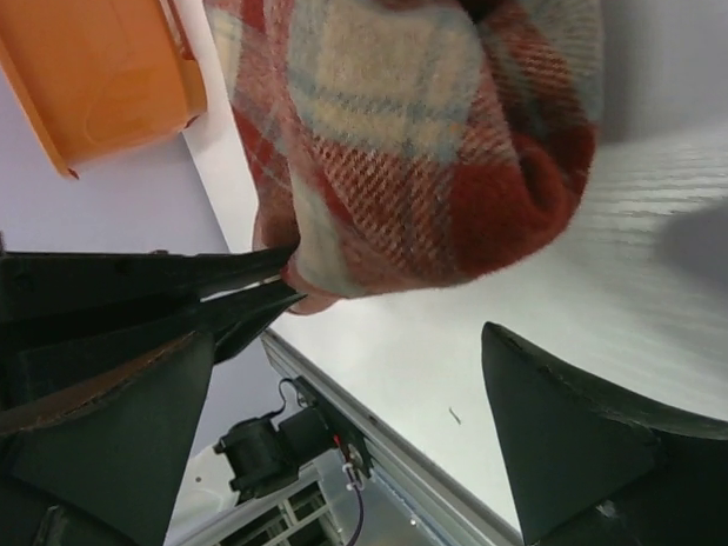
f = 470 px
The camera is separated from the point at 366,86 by 9.9 cm.
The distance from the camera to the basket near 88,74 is 43.5 cm.
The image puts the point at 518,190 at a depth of 9.5 cm.
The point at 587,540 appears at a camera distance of 8.1 cm.
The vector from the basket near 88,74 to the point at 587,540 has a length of 52.0 cm.
